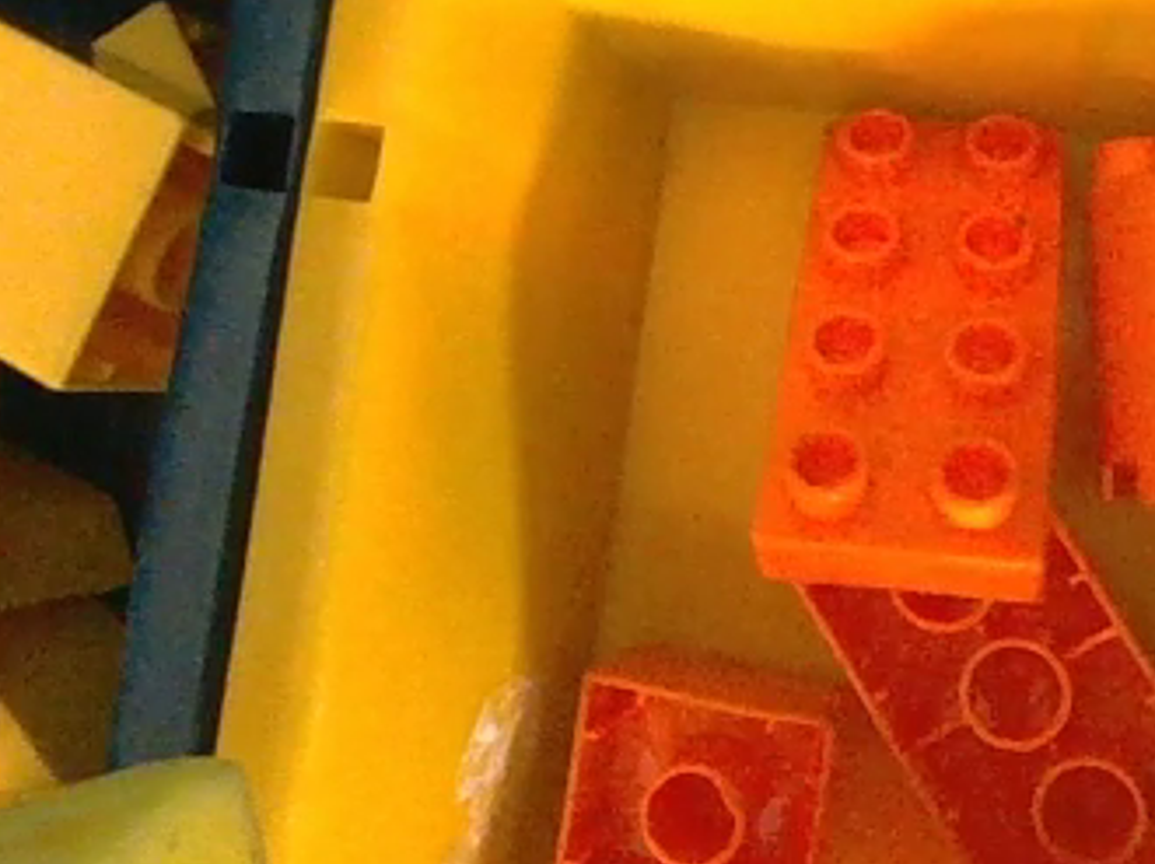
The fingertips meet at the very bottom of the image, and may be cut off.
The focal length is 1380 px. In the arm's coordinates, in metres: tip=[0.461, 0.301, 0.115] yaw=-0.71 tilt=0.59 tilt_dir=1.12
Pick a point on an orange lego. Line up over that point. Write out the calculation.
Orange lego: pixel (904, 480)
Spot straight below the gripper: (906, 671)
Gap right in the image ≈ 0.001 m
Gap up in the image ≈ 0.023 m
Image right, in the arm's axes = (cos(yaw), sin(yaw)) = (cos(-0.71), sin(-0.71)) = (0.758, -0.652)
Image up, in the arm's axes = (-sin(yaw), cos(yaw)) = (0.652, 0.758)
Move = gap right × image right + gap up × image up = 0.001 × (0.758, -0.652) + 0.023 × (0.652, 0.758) = (0.016, 0.017) m
Goal = tip + move = (0.461, 0.301) + (0.016, 0.017) = (0.477, 0.318) m
Length of the move = √(0.016² + 0.017²) = 0.023 m
Lined up before moving (within 0.02 m)? 0.023 ≥ 0.02, so no
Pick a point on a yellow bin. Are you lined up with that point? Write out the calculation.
Yellow bin: pixel (610, 15)
Spot straight below the gripper: (906, 671)
Gap right in the image ≈ -0.030 m
Gap up in the image ≈ 0.075 m
Image right, in the arm's axes = (cos(yaw), sin(yaw)) = (cos(-0.71), sin(-0.71)) = (0.758, -0.652)
Image up, in the arm's axes = (-sin(yaw), cos(yaw)) = (0.652, 0.758)
Move = gap right × image right + gap up × image up = -0.030 × (0.758, -0.652) + 0.075 × (0.652, 0.758) = (0.026, 0.076) m
Goal = tip + move = (0.461, 0.301) + (0.026, 0.076) = (0.487, 0.377) m
Length of the move = √(0.026² + 0.076²) = 0.080 m
Lined up (within 0.02 m)? 0.080 ≥ 0.02, so no
